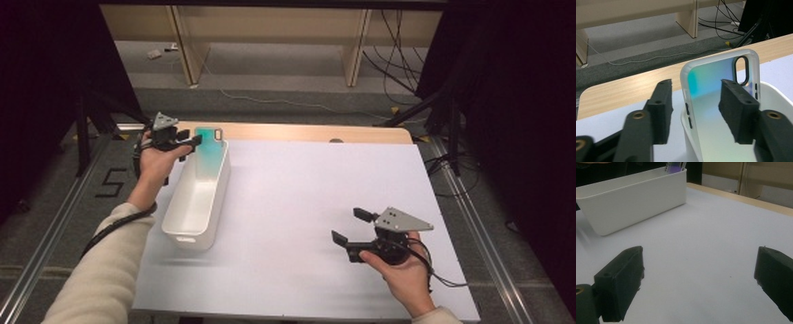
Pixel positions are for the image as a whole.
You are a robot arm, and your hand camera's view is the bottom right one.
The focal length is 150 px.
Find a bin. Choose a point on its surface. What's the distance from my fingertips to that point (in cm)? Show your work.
Where the fingertips would meet: pixel (697, 255), depth ≈ 11.2 cm
Bin: pixel (633, 200), depth ≈ 33.3 cm
Ahead = object depth - fingertip depth = 33.3 - 11.2 = 22.1 cm
Right of the fingertips ≈ -12.5 cm
Down from the fingertips ≈ -10.8 cm
Straight-line distance = sqrt(ahead^2 + right^2 + down^2) = sqrt(22.1^2 + (-12.5)^2 + (-10.8)^2) = 27.6 cm
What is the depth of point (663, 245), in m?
0.298
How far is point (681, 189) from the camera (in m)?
0.405
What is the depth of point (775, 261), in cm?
7.9
